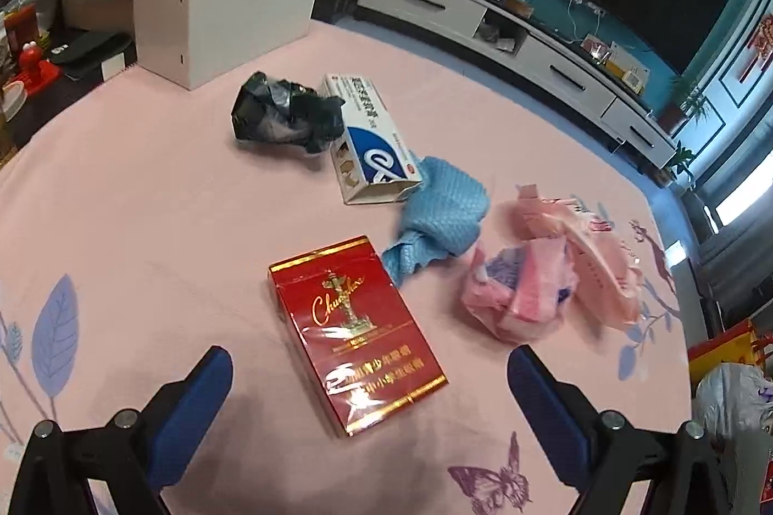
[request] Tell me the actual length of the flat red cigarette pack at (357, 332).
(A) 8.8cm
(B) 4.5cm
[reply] A
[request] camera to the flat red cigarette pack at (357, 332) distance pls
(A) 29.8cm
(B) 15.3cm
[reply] B
